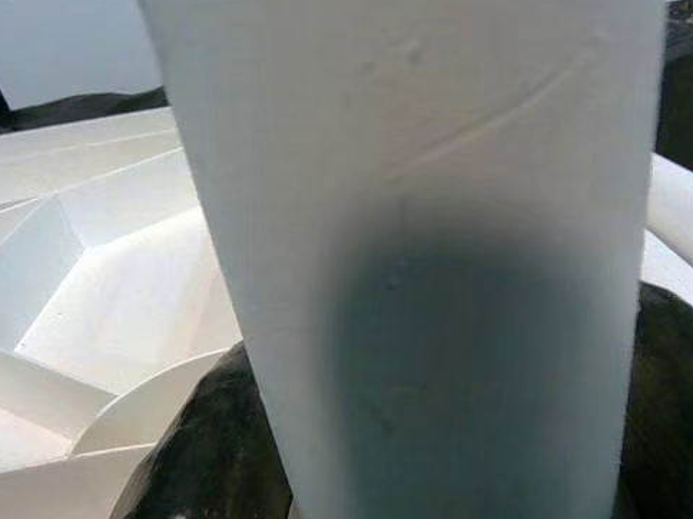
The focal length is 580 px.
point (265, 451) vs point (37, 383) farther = Point (37, 383).
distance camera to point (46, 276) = 25 cm.
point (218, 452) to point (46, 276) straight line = 22 cm.
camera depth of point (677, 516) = 6 cm.
